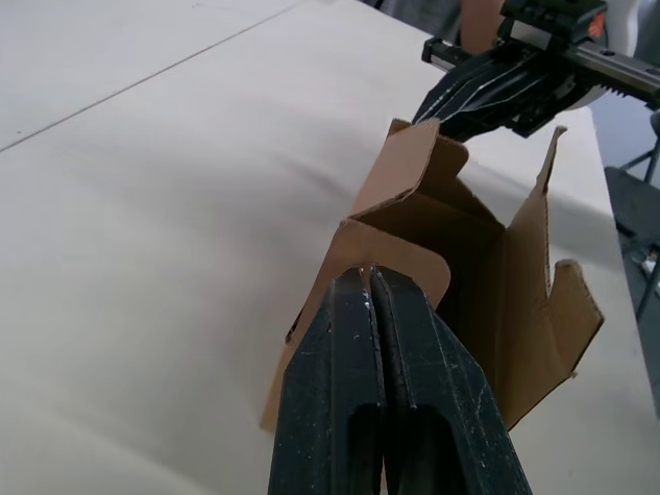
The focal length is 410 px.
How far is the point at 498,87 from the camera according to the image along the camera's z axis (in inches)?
6.59

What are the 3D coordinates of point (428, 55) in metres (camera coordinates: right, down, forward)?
(0.053, -0.103, 0.220)

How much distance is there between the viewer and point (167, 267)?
0.640 ft

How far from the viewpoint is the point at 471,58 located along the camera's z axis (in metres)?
0.18

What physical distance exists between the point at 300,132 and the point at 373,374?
0.893ft

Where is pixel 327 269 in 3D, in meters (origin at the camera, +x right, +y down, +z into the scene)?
(-0.001, 0.006, 0.111)

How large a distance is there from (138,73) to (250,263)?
19.3cm

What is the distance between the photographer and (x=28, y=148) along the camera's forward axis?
22.1cm

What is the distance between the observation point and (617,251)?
0.33 metres

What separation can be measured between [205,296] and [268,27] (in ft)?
1.16

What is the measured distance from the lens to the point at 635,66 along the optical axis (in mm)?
168

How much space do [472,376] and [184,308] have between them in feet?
0.48

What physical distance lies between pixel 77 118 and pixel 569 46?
0.879 feet

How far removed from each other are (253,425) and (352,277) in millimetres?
97

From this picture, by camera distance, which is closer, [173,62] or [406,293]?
[406,293]

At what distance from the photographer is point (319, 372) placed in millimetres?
63

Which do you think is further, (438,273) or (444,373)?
(438,273)

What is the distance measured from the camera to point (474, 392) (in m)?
0.06

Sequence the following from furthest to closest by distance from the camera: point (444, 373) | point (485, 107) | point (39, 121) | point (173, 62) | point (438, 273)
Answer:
point (173, 62) > point (39, 121) > point (485, 107) > point (438, 273) > point (444, 373)

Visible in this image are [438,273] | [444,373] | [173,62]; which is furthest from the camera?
[173,62]

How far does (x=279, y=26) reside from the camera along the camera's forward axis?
17.49 inches

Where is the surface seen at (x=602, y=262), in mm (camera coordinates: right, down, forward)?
(211, 11, 316)

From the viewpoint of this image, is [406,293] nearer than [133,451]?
Yes
